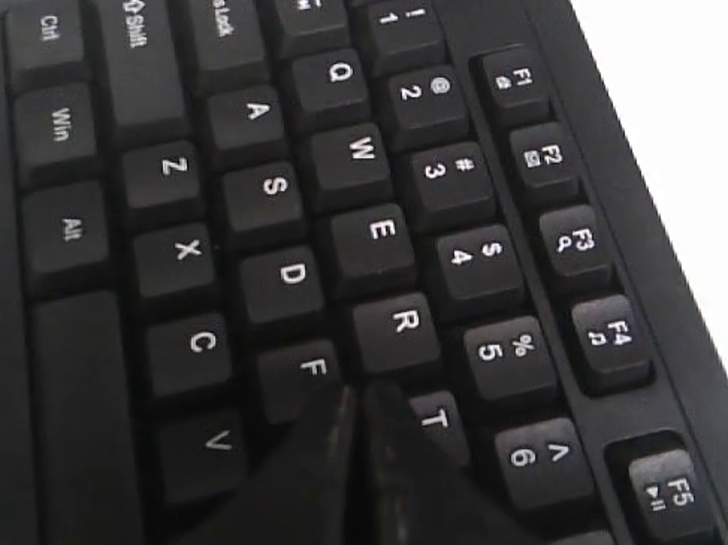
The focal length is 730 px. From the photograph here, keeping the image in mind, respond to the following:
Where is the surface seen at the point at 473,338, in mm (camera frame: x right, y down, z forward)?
(20, 12, 137)

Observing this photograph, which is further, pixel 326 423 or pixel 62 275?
pixel 62 275

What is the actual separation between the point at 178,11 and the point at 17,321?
7.7 centimetres

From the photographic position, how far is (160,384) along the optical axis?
0.13 metres

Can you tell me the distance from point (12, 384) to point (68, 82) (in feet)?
0.22

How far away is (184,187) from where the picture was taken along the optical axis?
148 mm

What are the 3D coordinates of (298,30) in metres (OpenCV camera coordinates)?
(-0.014, -0.053, 0.161)

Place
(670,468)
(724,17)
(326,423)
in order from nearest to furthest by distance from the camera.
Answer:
(326,423) < (670,468) < (724,17)

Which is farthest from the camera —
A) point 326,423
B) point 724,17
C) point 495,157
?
point 724,17

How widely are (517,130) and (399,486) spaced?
0.304ft

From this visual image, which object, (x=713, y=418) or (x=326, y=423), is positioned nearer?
(x=326, y=423)

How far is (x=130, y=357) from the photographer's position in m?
0.14

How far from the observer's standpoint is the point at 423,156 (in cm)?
15.1

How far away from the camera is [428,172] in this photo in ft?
0.49

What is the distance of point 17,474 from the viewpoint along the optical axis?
13.2cm

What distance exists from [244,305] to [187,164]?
0.03 metres

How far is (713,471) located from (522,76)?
0.09 meters

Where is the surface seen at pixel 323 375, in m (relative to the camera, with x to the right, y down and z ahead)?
(-0.007, 0.019, 0.135)

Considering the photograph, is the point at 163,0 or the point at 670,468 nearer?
the point at 670,468

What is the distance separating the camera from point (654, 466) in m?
0.13

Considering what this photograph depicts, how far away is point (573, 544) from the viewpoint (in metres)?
0.12

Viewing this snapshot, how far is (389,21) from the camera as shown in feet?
0.53

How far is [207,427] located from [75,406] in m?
0.03
